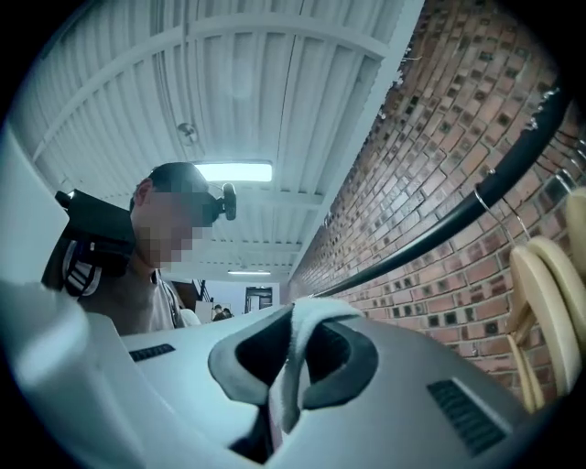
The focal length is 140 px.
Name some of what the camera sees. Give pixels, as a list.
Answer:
- cloth (295, 362)
- brick wall (439, 211)

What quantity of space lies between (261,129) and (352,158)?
0.88 metres

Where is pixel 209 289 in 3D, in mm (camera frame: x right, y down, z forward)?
(-4199, 2539, 5853)

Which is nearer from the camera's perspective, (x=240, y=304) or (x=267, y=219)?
(x=267, y=219)

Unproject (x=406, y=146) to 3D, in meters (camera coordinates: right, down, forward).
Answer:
(0.539, -0.444, 0.486)

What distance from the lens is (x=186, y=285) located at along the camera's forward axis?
212.01 inches

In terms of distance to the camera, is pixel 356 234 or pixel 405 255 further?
pixel 356 234

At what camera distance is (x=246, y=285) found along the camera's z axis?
18.834 feet

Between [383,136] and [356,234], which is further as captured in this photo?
[356,234]

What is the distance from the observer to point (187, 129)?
691mm

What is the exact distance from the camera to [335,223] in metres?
1.30

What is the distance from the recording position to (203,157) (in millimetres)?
1238

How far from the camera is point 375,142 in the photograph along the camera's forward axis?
2.311 ft

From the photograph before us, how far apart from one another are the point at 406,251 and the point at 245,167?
46.43 inches

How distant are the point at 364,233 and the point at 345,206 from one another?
0.35 meters

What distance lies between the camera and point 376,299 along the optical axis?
0.70m

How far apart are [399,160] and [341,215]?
0.69m

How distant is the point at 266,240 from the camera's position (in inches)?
116.43
